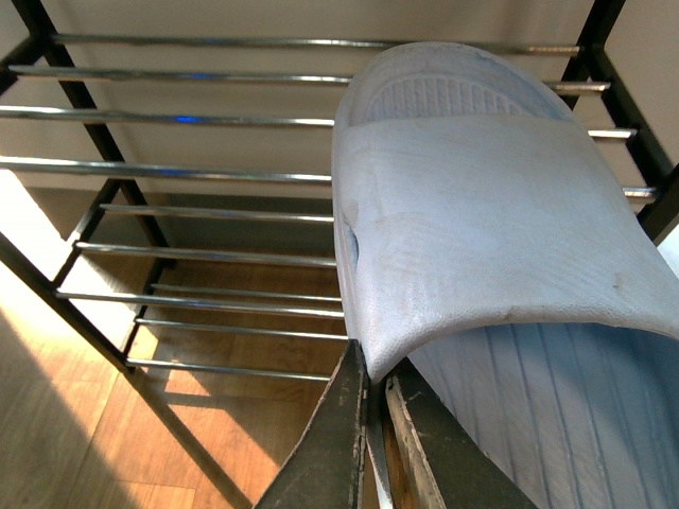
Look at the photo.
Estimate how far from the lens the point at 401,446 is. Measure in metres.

0.072 metres.

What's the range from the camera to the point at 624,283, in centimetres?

8.4 centimetres.

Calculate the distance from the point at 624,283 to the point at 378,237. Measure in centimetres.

5.1 centimetres.

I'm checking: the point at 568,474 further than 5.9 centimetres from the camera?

Yes.

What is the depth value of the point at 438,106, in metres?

0.156 metres.

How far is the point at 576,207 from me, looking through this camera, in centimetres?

10.1 centimetres.

